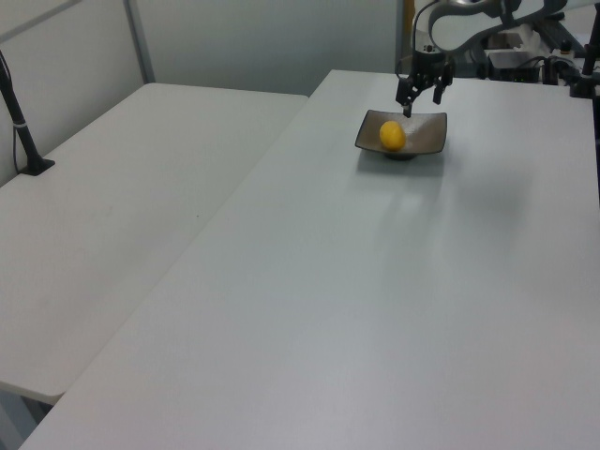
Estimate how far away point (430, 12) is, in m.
1.17
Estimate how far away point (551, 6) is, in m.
0.97
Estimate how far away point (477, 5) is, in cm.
103.7
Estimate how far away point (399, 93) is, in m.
1.32
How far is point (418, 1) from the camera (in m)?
1.17
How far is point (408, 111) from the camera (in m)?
1.35
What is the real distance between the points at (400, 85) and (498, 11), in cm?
31.9
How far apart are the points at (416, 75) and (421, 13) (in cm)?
14.7
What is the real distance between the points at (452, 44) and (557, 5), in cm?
19.1
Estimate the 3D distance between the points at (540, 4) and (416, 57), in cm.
32.8
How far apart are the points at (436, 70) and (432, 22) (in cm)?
19.1
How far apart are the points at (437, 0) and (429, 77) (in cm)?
20.0
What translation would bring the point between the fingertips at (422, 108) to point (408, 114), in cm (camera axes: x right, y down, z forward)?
-3.9, 2.1, -2.6
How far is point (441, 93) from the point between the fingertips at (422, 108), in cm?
5.5
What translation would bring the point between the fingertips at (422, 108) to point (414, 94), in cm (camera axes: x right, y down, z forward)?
-3.2, -1.9, -6.7
